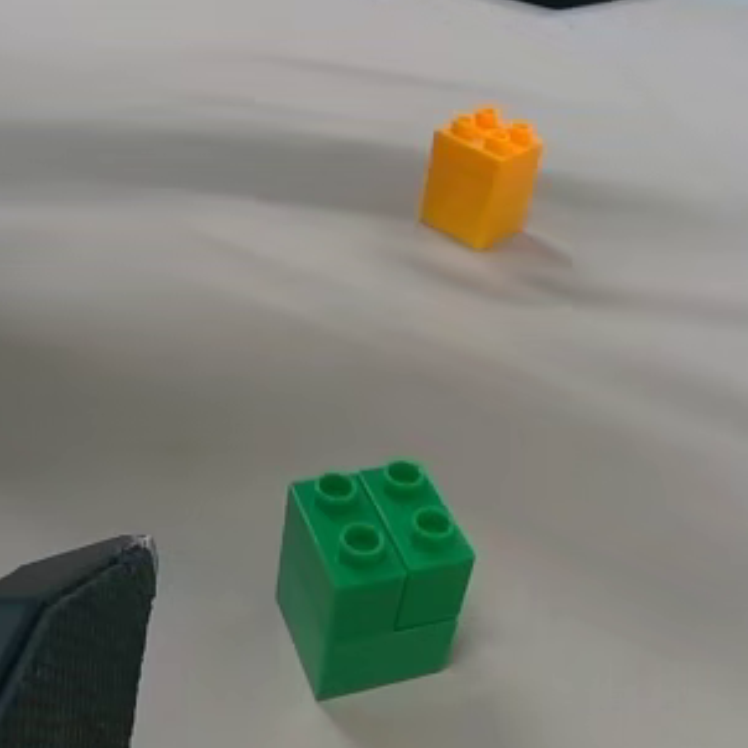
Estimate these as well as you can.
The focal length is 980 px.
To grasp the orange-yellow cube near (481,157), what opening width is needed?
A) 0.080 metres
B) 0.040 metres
B
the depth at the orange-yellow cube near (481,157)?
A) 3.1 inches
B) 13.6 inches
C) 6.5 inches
B
